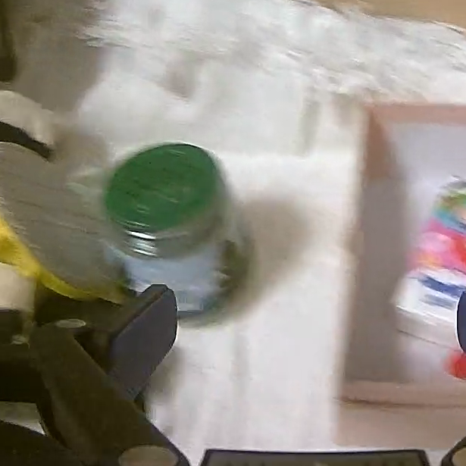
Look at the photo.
Query: Looking at this image, is the colourful packet seen at (464, 248) placed to the right or the left of the white furry cover seen at (264, 57)?
A) left
B) right
Result: B) right
Query: To get the green-lidded jar seen at (173, 233) over to the colourful packet seen at (464, 248), would it have to go right or left in the image?
A) left
B) right
Result: B) right
Query: In the image, is the white furry cover seen at (264, 57) up or down from the green-lidded jar seen at (173, 233)?
A) up
B) down
Result: A) up
Query: Fingers open to 50 mm. Is the green-lidded jar seen at (173, 233) too wide for them?
A) Yes
B) No
Result: A) Yes
Query: Tell me: is the white furry cover seen at (264, 57) closer to or farther from the camera than the green-lidded jar seen at (173, 233)?
A) closer
B) farther
Result: B) farther
Query: Picture-wise, does getting the colourful packet seen at (464, 248) to the white furry cover seen at (264, 57) require moving it down or up?
A) up
B) down
Result: A) up
